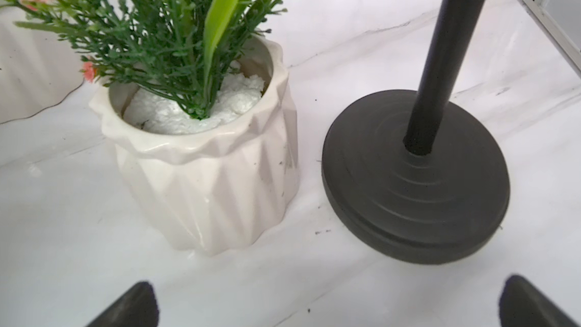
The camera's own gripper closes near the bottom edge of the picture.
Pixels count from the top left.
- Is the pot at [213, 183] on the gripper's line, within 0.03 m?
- no
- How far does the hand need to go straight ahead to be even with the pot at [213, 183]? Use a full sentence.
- Ignoring sideways offset, the pot at [213, 183] is ahead of the fingertips along the tool axis by 0.055 m.
